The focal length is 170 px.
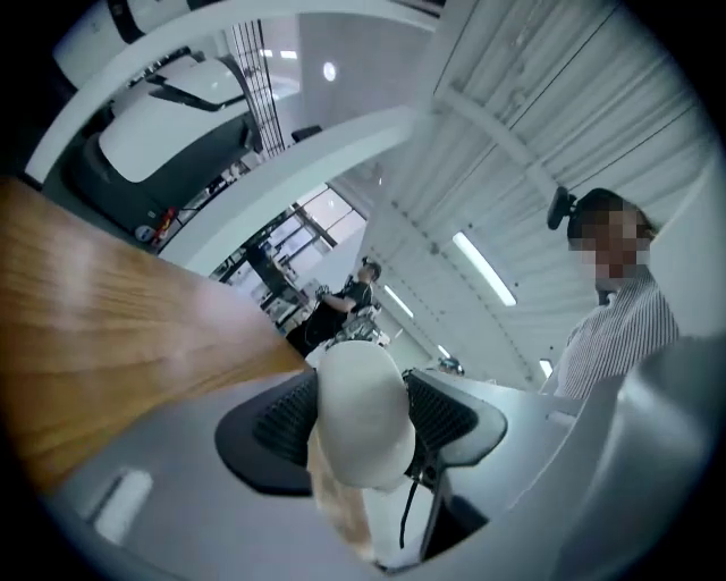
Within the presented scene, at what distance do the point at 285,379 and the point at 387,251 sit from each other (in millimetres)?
4289

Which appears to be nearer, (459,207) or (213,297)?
(213,297)

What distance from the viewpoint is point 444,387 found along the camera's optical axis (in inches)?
2.56

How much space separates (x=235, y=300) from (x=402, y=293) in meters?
4.419

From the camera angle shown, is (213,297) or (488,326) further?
(488,326)

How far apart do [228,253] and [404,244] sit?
320.7 centimetres

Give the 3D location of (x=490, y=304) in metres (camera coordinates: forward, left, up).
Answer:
(2.707, -2.369, -0.289)

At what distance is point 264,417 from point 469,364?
551.7 cm

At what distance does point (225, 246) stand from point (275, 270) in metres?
0.521

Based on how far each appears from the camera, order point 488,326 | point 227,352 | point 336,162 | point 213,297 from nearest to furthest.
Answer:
point 227,352, point 213,297, point 336,162, point 488,326

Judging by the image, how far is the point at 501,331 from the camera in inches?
109.63

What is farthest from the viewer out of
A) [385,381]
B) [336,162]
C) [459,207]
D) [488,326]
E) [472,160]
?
[488,326]

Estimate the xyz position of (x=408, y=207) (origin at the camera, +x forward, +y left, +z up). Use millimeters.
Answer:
(2686, -802, 1391)

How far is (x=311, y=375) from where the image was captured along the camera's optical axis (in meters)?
0.090

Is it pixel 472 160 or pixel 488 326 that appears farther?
pixel 488 326

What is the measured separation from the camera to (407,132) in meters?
1.218

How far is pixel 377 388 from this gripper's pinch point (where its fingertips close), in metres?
0.025

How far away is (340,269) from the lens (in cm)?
452.7

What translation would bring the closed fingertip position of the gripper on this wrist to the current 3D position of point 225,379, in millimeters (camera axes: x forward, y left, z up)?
(115, 239, -101)

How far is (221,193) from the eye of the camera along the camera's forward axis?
77.2 centimetres

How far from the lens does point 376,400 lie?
81 millimetres

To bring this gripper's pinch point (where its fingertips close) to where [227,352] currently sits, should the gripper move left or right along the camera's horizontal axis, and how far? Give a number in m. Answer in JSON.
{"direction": "left", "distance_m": 0.282}

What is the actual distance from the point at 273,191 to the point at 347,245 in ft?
12.546

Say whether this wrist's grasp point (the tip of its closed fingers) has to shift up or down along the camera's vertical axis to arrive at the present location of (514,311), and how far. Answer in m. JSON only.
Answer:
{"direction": "down", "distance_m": 0.320}

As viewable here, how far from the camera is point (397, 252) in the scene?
153.92 inches

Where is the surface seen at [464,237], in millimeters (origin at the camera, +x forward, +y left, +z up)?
(1840, -1241, 620)

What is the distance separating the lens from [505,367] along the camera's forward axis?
3243 mm
